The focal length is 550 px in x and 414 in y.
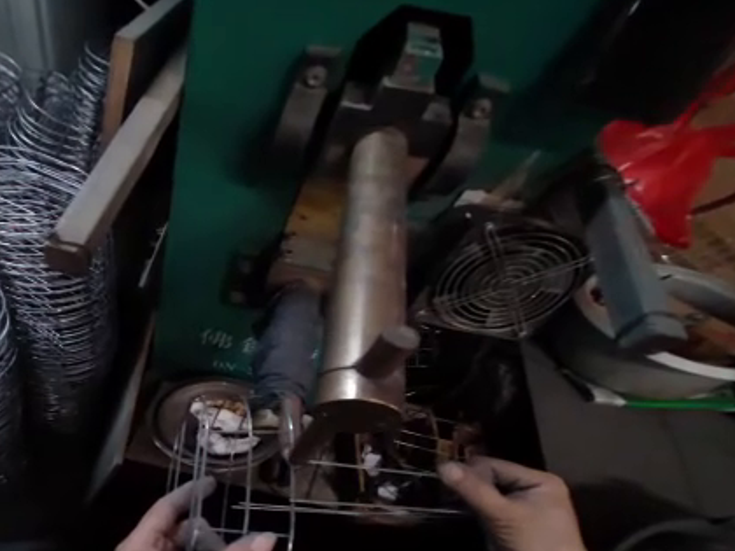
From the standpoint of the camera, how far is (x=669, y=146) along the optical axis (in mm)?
641

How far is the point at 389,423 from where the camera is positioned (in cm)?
24.1

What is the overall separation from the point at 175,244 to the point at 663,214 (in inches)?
19.24

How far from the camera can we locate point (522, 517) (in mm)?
354

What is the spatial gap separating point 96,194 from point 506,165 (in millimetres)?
367

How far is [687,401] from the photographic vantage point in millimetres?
1006

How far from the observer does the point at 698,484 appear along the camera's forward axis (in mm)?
904

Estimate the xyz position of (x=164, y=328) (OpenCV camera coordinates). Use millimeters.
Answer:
(-314, 104, 805)

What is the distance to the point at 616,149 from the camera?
0.627 m

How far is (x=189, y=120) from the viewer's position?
52.3 centimetres

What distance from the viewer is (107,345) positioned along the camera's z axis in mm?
676

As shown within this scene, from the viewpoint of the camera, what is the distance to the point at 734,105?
3.335ft

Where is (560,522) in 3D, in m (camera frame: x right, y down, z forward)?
(0.119, 0.207, 0.360)

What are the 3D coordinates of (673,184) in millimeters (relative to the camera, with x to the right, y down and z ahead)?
(261, -97, 636)
